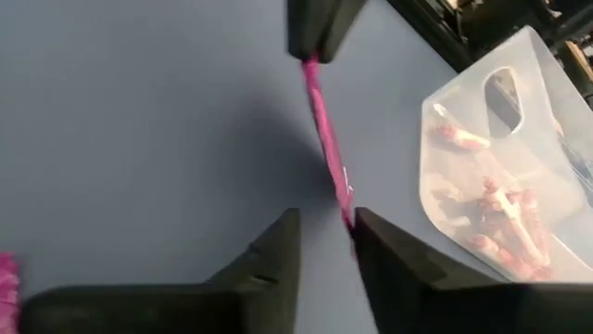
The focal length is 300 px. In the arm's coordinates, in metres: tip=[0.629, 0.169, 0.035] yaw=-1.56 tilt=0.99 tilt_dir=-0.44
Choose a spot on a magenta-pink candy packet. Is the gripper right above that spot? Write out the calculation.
Magenta-pink candy packet: at (9, 278)
Spot straight below the gripper: (291, 235)
Error right in the image ≈ -0.083 m
Error up in the image ≈ -0.025 m
Image right, in the arm's axes = (cos(yaw), sin(yaw)) = (cos(-1.56), sin(-1.56)) = (0.011, -1.000)
Image up, in the arm's axes = (-sin(yaw), cos(yaw)) = (1.000, 0.011)
Move = error right × image right + error up × image up = -0.083 × (0.011, -1.000) + (-0.025) × (1.000, 0.011) = (-0.026, 0.083) m
Goal = tip + move = (0.629, 0.169) + (-0.026, 0.083) = (0.603, 0.252) m
Distance to move = √((-0.026)² + 0.083²) = 0.087 m
Lined up (within 0.02 m)? 0.087 ≥ 0.02, so no
